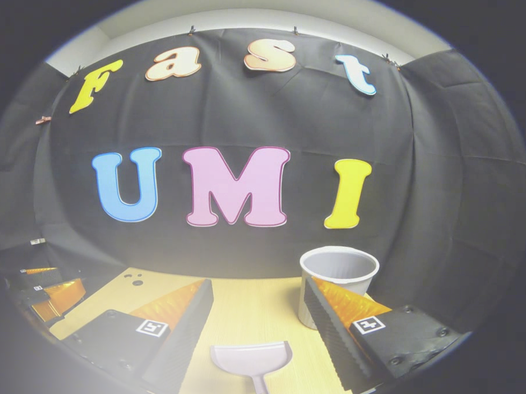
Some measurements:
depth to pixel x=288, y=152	0.594 m
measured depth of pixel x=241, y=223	0.638 m
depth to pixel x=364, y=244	0.720 m
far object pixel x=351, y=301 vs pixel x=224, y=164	pixel x=224, y=164
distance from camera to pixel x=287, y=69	0.511 m
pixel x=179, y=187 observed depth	0.589 m
